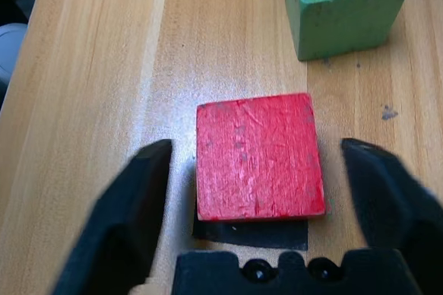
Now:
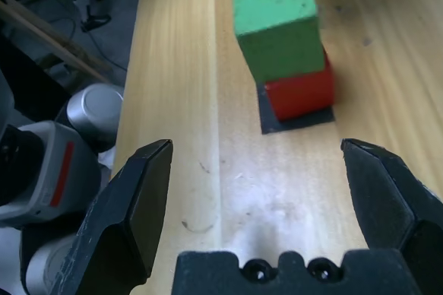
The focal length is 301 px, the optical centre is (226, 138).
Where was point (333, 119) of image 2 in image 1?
[305, 242]
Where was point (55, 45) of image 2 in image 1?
out of view
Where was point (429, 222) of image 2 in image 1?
on the gripper
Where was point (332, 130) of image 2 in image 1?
hidden
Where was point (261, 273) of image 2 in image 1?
on the gripper
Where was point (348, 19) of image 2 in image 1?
[368, 55]
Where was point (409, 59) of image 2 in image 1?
out of view
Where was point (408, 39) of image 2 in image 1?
out of view
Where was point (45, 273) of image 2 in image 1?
out of view
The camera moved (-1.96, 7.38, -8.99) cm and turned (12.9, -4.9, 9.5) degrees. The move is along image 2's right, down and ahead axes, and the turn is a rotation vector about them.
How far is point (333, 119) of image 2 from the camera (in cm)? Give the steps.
Match in image 1: (305, 242)
Lens distortion: small
Corrected for the turn = (305, 242) rotated by (-12.9, 4.9, -9.5) degrees = (368, 311)
Disparity in y = 311 - 119 = 192 px
Pixels from centre = 311 - 138 = 173 px
Depth = (focal length * move down - pixels from centre * move ahead) / disparity = (301 * 7.38 - 173 * (-8.99)) / 192 = (2221.38 - (-1555.27)) / 192 = 3776.65 / 192 = 19.7 cm
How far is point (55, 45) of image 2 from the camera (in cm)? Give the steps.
Match in image 1: out of view, so can't triangulate
Estimated depth ≈ 121.9 cm
